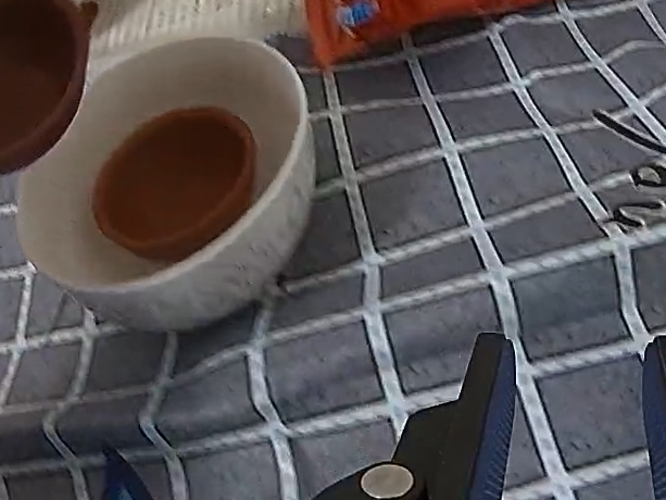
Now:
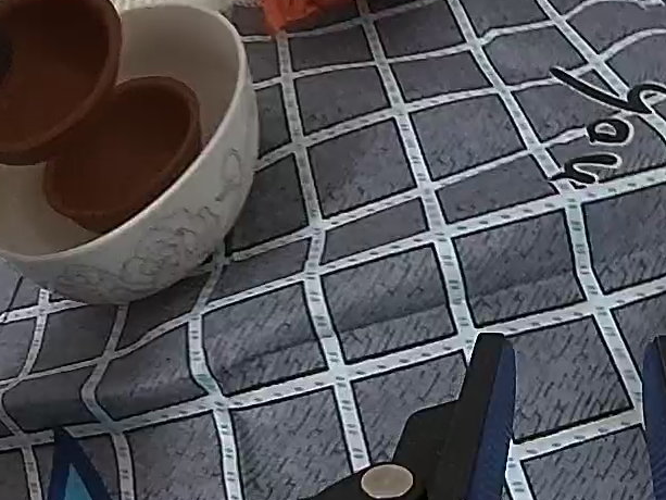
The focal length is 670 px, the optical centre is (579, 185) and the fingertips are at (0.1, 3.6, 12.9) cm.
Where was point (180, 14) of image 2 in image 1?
[233, 47]
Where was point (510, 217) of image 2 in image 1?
[563, 259]
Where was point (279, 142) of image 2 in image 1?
[329, 175]
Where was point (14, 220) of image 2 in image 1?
[66, 245]
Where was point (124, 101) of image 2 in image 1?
[171, 129]
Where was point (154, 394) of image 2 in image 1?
[213, 421]
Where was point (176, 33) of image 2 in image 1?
[225, 63]
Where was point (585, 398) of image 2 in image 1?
[631, 430]
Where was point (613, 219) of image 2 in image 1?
[657, 261]
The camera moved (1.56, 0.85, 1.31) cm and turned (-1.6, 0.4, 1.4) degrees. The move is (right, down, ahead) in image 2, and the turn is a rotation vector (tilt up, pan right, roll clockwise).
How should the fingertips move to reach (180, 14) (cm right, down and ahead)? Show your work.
Same point in image 1: (233, 47)
Lens distortion: too large to triangulate
Depth by eye: about 22.4 cm
Right of the camera: about -15.7 cm
Down from the camera: about -6.7 cm
Offset = (right, down, depth) - fingertips = (-15.7, -6.7, 22.4) - (0.1, 3.6, 12.9) = (-15.8, -10.3, 9.5) cm
Between the fingers? no
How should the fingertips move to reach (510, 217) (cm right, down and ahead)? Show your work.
Same point in image 1: (563, 259)
Lens distortion: small
Corrected for the turn = (563, 259) rotated by (1.6, -0.4, -1.4) degrees = (560, 241)
Shift in x = 560 - 510 = 50 px
Pixels from centre = 560 - 579 = -19 px
Depth = (focal length * move right - pixels from centre * move ahead) / shift = (670 * 1.56 - (-19) * 1.31) / 50 = (1045.2 - (-24.89)) / 50 = 1070.09 / 50 = 21.4 cm
Right of the camera = (x - centre x) * depth / focal length = (510 - 579) * 21.4 / 670 = -2.2 cm
Down from the camera = (y - centre y) * depth / focal length = (217 - 185) * 21.4 / 670 = 1.0 cm
Offset = (right, down, depth) - fingertips = (-2.2, 1.0, 21.4) - (0.1, 3.6, 12.9) = (-2.3, -2.6, 8.5) cm
Between the fingers? no
